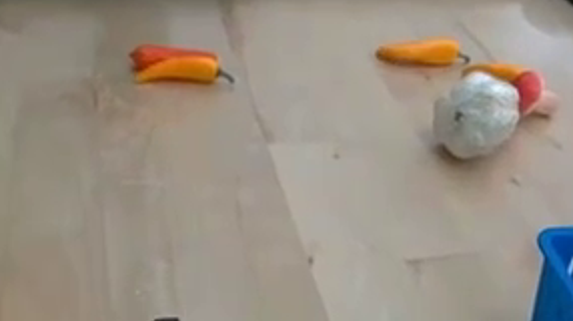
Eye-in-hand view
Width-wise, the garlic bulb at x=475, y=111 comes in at 1.8 inches.
